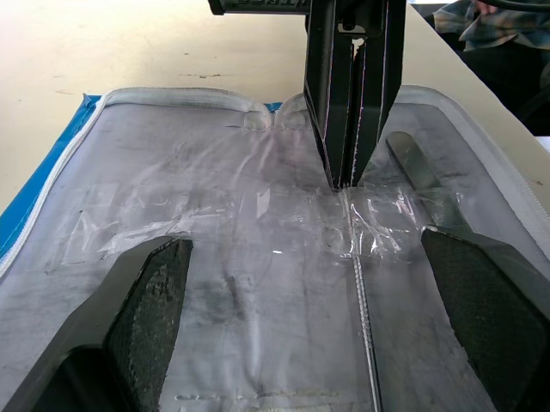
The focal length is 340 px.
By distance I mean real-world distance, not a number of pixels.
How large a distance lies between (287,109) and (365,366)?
11.5 centimetres

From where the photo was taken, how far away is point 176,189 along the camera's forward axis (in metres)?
0.121

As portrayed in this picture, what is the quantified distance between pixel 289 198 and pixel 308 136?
3.9 centimetres

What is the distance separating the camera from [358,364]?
0.082 meters

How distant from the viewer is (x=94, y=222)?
10.8 centimetres

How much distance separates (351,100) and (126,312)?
0.088 metres

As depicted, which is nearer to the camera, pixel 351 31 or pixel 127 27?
pixel 351 31

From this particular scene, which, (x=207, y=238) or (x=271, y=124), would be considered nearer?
(x=207, y=238)

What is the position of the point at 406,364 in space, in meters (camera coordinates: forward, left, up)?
(0.081, -0.031, -0.038)

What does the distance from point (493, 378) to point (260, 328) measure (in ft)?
0.172

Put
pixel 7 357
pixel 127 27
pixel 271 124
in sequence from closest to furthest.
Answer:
1. pixel 7 357
2. pixel 271 124
3. pixel 127 27

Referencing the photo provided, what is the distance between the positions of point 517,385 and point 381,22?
0.100 meters

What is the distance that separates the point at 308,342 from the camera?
86 mm

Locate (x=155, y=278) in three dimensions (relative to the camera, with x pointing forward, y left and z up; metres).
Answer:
(0.074, 0.027, -0.016)

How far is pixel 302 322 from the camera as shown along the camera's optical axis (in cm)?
8.9

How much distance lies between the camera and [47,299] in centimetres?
9.0

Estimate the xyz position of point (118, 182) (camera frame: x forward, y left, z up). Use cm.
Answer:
(12.2, 5.7, 0.9)

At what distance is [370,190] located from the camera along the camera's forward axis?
120mm

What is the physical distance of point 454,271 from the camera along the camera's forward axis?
0.082m

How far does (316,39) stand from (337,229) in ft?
0.201

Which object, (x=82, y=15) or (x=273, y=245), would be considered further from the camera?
(x=82, y=15)

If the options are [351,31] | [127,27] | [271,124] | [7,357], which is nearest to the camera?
[7,357]

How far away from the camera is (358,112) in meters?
0.107
